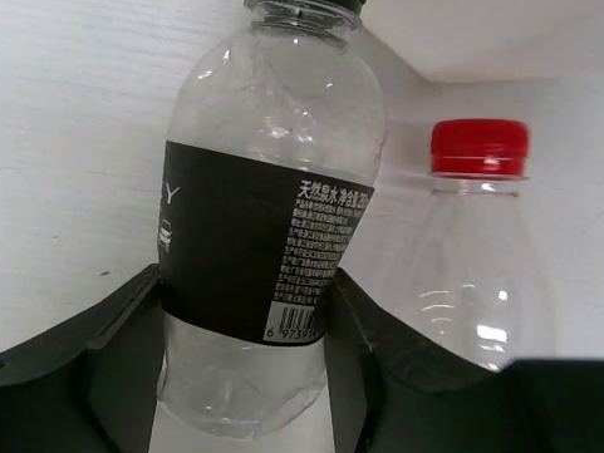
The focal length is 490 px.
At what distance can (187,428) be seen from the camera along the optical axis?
0.20 metres

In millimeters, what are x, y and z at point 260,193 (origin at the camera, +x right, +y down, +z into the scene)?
(-10, -7, 112)

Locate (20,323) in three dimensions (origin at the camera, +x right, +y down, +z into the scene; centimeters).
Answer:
(-11.1, 3.8, 18.5)

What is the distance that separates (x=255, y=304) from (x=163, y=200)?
3.6cm

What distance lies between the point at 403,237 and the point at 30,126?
15.4 cm

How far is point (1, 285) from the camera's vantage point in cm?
18.2

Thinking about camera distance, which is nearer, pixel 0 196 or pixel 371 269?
pixel 0 196

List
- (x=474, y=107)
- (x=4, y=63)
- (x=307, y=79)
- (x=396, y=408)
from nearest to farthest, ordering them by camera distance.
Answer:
(x=396, y=408) → (x=307, y=79) → (x=4, y=63) → (x=474, y=107)

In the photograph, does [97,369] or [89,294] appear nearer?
[97,369]

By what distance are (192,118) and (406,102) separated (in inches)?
4.40

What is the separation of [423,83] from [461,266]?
79mm

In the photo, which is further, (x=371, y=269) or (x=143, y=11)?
(x=371, y=269)

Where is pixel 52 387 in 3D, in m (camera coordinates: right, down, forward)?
(-0.034, 0.022, 0.064)

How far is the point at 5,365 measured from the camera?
7.2 centimetres

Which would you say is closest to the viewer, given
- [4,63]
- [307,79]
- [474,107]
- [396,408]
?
[396,408]

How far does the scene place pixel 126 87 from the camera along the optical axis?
0.594 feet

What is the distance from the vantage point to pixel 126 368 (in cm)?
9.6

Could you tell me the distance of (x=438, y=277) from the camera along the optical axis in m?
0.22

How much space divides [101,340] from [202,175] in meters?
0.04

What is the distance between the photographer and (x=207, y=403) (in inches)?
5.28

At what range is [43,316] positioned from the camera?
18.7cm

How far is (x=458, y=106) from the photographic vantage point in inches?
8.16

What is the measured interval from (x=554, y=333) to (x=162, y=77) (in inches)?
7.97
